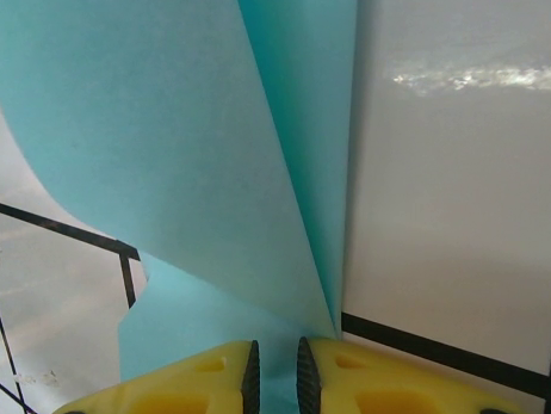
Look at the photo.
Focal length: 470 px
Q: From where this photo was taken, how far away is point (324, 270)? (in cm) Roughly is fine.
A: I'd estimate 8 centimetres.
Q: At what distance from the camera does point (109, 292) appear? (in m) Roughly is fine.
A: The camera is 0.13 metres from point (109, 292).
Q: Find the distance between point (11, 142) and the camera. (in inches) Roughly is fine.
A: The camera is 6 inches from point (11, 142).
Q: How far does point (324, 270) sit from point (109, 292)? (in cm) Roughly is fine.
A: My estimate is 8 centimetres.
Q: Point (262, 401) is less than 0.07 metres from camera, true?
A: No
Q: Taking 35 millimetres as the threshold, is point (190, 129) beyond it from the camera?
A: Yes
